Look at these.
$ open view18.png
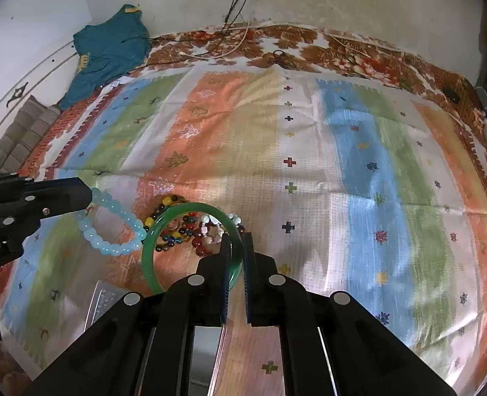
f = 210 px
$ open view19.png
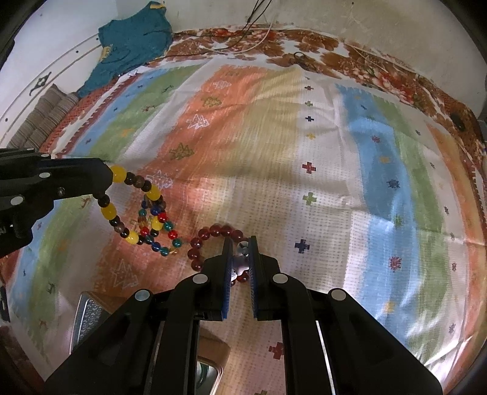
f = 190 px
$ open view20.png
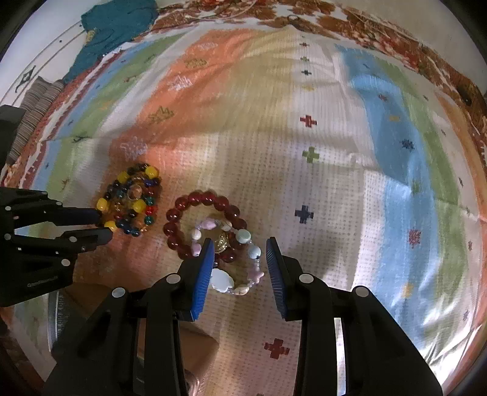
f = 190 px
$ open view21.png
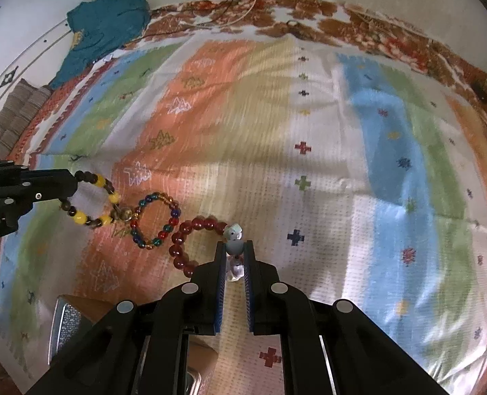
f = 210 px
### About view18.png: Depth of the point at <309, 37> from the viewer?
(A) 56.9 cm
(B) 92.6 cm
(A)

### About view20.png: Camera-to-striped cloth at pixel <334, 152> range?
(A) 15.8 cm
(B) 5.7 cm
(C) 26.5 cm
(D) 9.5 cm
(A)

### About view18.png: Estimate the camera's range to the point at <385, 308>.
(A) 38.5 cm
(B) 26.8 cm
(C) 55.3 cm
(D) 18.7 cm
(D)

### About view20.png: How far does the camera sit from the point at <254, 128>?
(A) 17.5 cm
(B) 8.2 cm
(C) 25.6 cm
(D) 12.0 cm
(A)

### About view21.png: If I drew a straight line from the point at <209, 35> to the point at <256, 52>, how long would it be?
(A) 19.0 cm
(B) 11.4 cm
(A)

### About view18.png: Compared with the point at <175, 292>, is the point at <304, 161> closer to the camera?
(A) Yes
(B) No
(B)

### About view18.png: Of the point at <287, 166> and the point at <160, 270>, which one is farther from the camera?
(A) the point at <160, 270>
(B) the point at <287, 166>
(B)

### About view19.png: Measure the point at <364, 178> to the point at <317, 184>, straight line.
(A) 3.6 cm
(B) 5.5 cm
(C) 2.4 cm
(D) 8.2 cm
(D)

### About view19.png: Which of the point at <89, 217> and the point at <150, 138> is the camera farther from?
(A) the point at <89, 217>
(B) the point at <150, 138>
(B)

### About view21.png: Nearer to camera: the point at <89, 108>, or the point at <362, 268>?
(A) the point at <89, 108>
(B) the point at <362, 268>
(B)

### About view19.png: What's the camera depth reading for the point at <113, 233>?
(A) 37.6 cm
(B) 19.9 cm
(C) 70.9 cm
(B)

